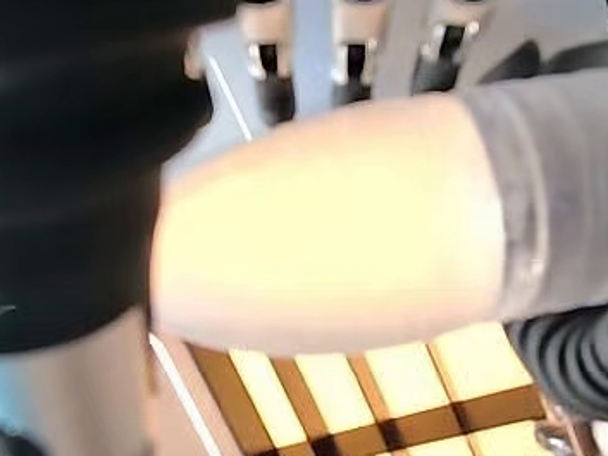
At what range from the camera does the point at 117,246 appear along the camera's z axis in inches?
2.52

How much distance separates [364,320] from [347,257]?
0.065 ft

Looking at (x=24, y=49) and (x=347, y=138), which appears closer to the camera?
(x=24, y=49)

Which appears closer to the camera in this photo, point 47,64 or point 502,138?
point 47,64

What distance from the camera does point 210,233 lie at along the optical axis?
148mm

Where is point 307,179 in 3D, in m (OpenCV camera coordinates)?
(0.001, -0.013, 0.150)

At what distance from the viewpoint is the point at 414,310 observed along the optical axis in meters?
0.154

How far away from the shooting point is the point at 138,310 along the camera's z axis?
0.072 metres

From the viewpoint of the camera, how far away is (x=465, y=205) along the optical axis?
14.7cm

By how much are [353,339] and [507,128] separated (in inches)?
2.82

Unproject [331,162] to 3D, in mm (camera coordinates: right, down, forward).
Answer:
(8, -18, 151)

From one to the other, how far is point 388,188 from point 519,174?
0.034m

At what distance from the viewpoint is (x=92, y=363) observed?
0.069 meters

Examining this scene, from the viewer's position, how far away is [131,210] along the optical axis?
0.063m

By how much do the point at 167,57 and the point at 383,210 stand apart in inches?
3.83

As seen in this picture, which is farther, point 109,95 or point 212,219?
point 212,219

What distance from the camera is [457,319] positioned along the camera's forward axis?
6.23 inches

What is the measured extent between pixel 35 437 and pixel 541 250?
129mm

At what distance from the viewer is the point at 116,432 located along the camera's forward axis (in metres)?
0.077

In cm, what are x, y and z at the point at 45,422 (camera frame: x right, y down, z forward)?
(-3.5, 2.6, 7.0)

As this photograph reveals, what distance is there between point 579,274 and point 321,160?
0.078 metres
